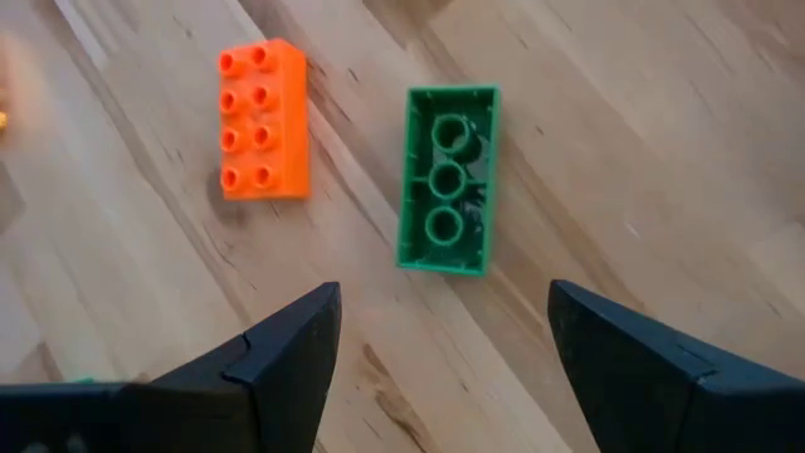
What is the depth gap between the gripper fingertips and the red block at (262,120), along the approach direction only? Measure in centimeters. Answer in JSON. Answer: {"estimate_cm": 7.6}
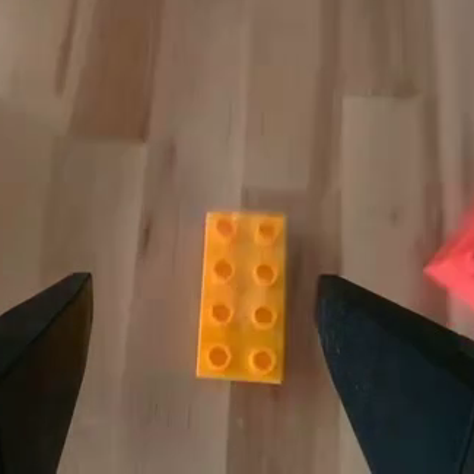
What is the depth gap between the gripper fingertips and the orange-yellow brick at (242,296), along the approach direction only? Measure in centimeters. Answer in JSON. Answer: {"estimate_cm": 6.0}
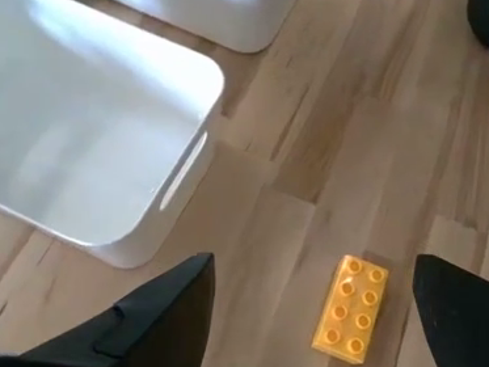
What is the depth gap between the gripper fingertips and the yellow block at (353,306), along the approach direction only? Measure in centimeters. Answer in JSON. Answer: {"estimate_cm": 13.7}
